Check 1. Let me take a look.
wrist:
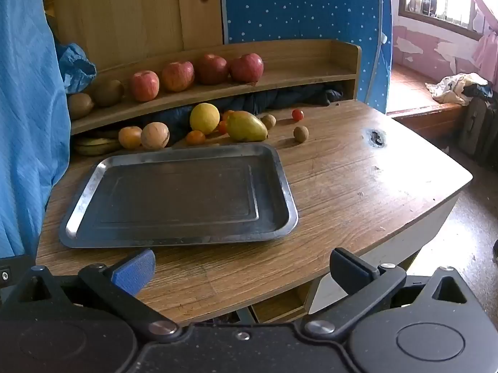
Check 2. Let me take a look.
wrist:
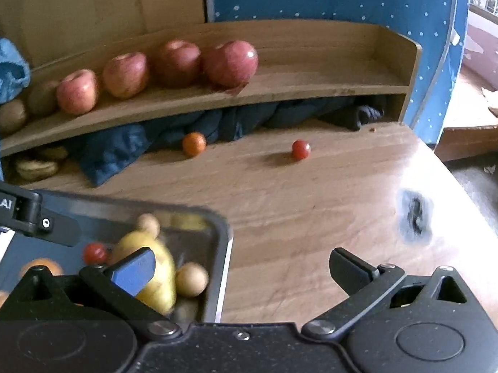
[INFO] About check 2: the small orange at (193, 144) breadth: 0.03 meters
